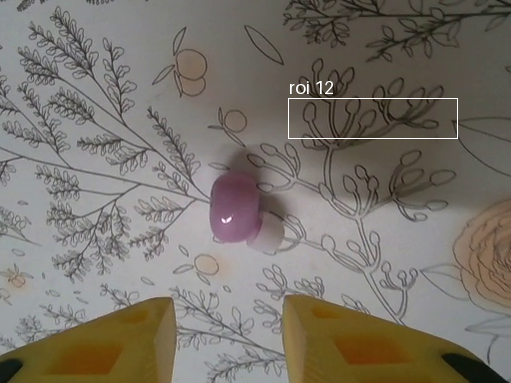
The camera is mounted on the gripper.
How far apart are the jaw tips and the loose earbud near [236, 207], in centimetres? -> 2.9 cm.
